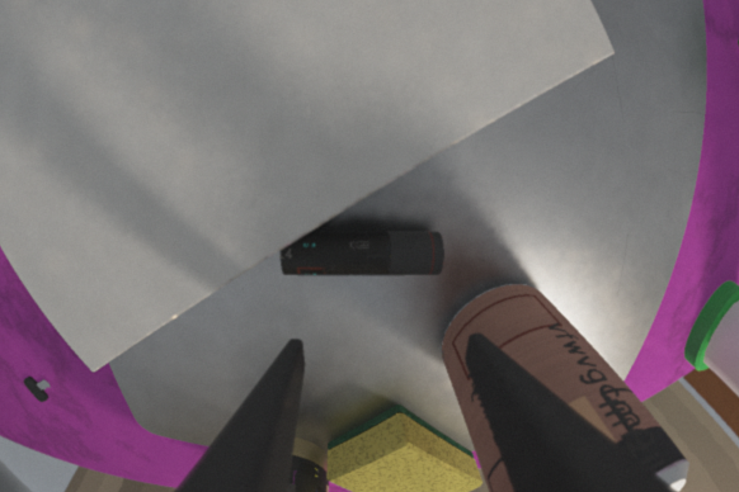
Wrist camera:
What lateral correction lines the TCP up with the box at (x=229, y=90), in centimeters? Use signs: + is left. 4.2
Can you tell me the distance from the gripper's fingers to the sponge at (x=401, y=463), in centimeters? 11.8
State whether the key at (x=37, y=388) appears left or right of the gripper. left
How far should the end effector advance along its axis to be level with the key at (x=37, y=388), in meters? 0.063
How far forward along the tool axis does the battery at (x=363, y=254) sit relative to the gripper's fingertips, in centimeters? 4.2
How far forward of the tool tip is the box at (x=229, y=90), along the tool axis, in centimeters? 0.6
